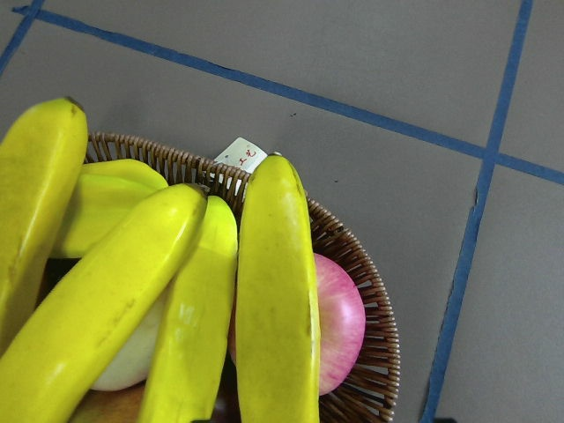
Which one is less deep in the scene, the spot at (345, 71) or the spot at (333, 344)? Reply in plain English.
The spot at (345, 71) and the spot at (333, 344) differ in depth, and the closer of them is the spot at (333, 344).

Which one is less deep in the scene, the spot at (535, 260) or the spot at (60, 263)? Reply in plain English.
The spot at (535, 260) and the spot at (60, 263) differ in depth, and the closer of them is the spot at (60, 263).

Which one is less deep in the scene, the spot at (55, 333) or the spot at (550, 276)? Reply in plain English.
The spot at (55, 333) and the spot at (550, 276) differ in depth, and the closer of them is the spot at (55, 333).

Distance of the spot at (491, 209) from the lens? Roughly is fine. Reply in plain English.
Looking through the camera, the spot at (491, 209) is about 313 millimetres away.

